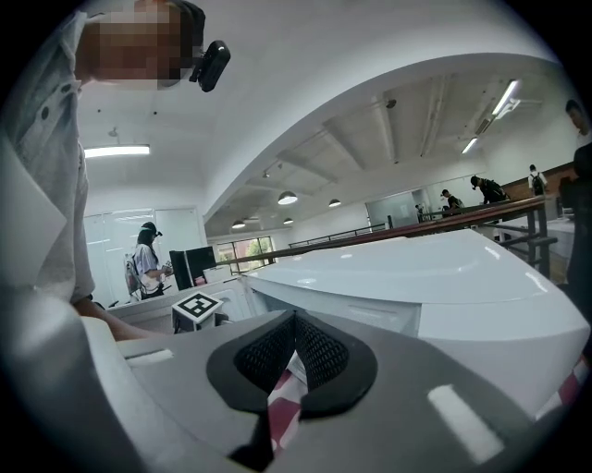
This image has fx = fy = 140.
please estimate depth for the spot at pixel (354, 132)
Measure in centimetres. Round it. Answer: About 288 centimetres.
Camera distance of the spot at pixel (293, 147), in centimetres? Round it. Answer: About 321 centimetres.
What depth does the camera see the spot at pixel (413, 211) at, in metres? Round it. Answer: About 3.94 metres.
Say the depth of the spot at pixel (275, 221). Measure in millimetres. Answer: About 5163 millimetres.
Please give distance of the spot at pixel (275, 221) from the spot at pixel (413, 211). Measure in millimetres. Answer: About 4978 millimetres.
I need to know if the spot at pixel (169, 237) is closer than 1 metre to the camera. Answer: Nope.
